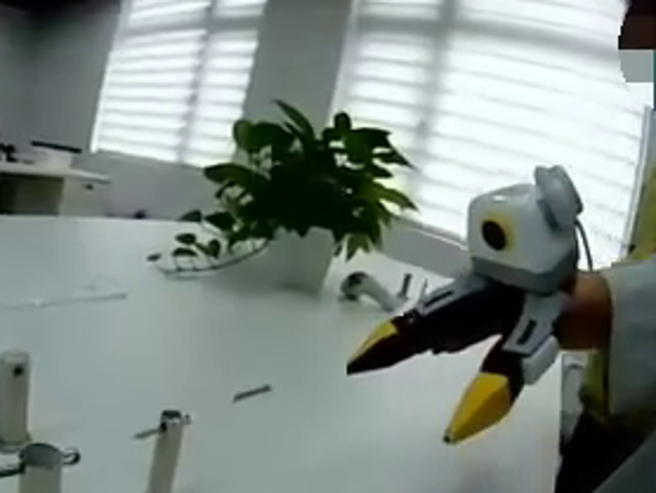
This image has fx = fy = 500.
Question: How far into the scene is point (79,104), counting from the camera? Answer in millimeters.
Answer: Approx. 4157mm.

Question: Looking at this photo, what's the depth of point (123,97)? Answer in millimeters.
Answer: Approx. 3873mm.

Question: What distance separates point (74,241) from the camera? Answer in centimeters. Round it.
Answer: Approx. 89cm.

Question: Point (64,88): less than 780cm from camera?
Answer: Yes.

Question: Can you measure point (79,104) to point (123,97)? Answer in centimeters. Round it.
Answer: Approx. 66cm.

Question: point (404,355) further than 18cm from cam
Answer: Yes.

